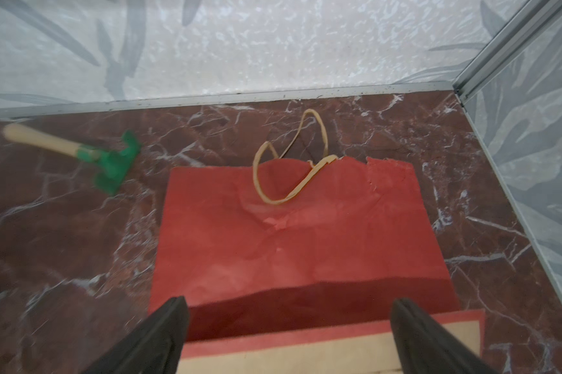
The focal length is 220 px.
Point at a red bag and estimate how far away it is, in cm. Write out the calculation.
Position in the image: (293, 235)
Endpoints: (156, 257), (432, 229)
Size in the image = √((432 - 156)² + (257 - 229)²) = 277 px
True size ≈ 31.5 cm
Depth = focal length × true size / size in the image = 220 × 31.5 / 277 = 25.0 cm
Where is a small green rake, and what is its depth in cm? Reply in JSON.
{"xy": [112, 161], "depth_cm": 27.9}
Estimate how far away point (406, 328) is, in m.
0.083
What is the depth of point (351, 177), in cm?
26.6
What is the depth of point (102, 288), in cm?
23.6
